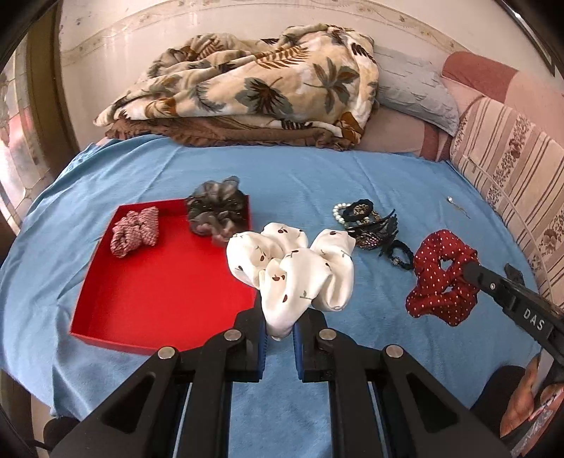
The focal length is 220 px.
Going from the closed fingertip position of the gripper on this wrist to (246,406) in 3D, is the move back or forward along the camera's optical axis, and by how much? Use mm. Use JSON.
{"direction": "forward", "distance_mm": 35}

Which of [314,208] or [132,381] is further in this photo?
[314,208]

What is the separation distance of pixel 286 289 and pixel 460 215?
55.8 cm

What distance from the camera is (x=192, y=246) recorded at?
30.0cm

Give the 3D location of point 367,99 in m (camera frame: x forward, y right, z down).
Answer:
(0.458, 0.232, -0.363)

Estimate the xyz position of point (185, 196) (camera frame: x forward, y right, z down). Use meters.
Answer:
(0.385, -0.183, -0.077)

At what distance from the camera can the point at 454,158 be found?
1.838ft

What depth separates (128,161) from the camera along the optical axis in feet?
1.54

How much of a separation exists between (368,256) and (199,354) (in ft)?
0.98

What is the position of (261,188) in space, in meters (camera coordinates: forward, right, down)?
(0.416, -0.036, -0.094)

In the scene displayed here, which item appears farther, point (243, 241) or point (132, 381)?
point (243, 241)

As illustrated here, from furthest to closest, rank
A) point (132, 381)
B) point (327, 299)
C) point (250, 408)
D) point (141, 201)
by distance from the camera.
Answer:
1. point (141, 201)
2. point (250, 408)
3. point (327, 299)
4. point (132, 381)

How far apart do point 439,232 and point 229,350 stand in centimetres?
20.9

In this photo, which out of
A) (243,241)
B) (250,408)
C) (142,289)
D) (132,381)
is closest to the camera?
(132,381)

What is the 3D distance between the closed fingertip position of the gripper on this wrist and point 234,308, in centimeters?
13.4

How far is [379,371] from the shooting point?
60 mm

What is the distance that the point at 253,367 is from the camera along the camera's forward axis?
6.5cm

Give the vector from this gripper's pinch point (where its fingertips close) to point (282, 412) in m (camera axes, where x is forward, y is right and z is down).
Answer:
(0.033, 0.003, 0.140)

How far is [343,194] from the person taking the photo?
419 millimetres

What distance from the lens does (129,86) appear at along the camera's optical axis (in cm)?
63.9

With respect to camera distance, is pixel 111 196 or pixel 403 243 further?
pixel 111 196

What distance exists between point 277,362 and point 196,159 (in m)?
0.48

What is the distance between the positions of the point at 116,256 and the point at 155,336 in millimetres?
143

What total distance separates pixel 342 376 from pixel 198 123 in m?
0.64

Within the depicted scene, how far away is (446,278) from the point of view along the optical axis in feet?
0.50

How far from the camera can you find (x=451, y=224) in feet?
1.25

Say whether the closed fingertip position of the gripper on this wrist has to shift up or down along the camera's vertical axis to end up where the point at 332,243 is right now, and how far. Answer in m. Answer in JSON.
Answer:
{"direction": "up", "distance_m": 0.031}
